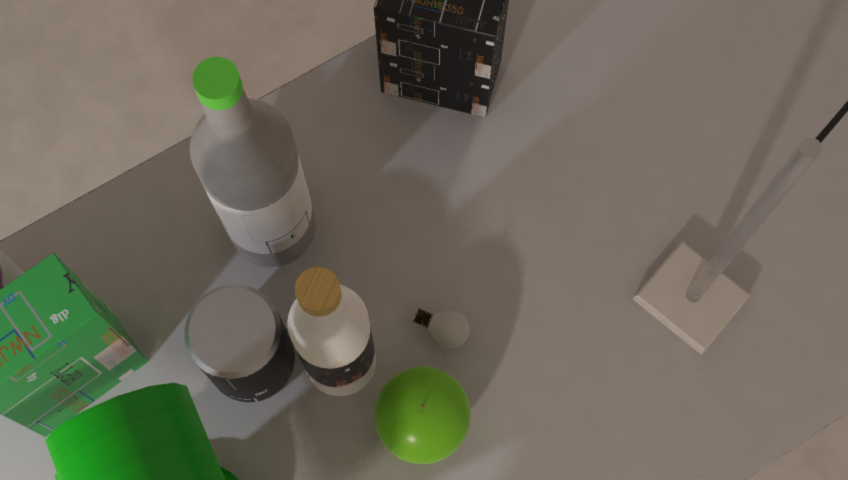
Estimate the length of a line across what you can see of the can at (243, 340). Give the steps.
Actual size: about 7.2 cm
Edge pixels: (205, 374), (277, 311)
Size in the image = sqrt((277 - 205)^2 + (374 - 311)^2) = 96 px
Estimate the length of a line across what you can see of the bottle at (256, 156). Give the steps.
Actual size: about 7.4 cm
Edge pixels: (202, 183), (293, 138)
Size in the image = sqrt((293 - 202)^2 + (183 - 138)^2) = 102 px
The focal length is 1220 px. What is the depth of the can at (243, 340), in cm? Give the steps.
Depth = focal length * actual size / size in the image = 1220 * 7.2 / 96 = 91.5 cm
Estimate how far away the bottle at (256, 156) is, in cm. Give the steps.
Depth = focal length * actual size / size in the image = 1220 * 7.4 / 102 = 88.5 cm
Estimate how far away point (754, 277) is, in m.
1.053
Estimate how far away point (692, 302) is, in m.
1.030
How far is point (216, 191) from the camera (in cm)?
88.6
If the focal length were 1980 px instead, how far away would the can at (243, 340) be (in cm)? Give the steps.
Depth = focal length * actual size / size in the image = 1980 * 7.2 / 96 = 148.5 cm
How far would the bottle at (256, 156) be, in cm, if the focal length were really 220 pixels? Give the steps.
Depth = focal length * actual size / size in the image = 220 * 7.4 / 102 = 16.0 cm
